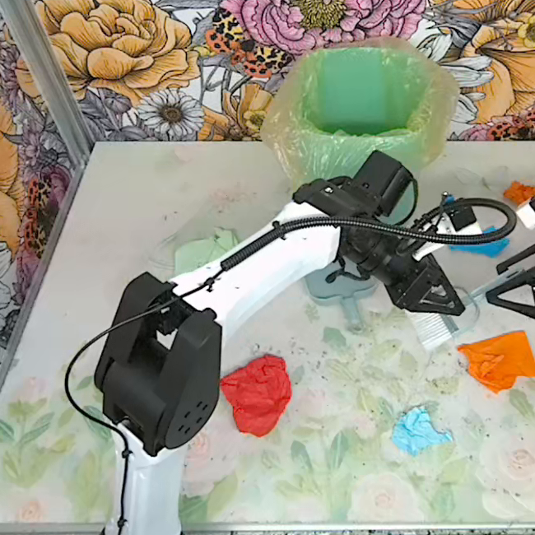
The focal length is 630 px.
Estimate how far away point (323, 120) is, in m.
1.05
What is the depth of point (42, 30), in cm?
104.9
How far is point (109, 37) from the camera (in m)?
1.07
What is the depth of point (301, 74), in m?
0.96
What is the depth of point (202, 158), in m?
1.23
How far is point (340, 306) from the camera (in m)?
1.00
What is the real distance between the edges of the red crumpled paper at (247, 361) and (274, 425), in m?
0.10
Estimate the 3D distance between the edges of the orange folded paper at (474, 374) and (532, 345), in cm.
10.9
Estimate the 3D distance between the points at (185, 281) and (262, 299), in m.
0.08
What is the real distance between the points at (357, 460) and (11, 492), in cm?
45.6
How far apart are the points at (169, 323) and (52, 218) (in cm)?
72.9
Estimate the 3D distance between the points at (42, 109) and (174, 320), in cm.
74.4
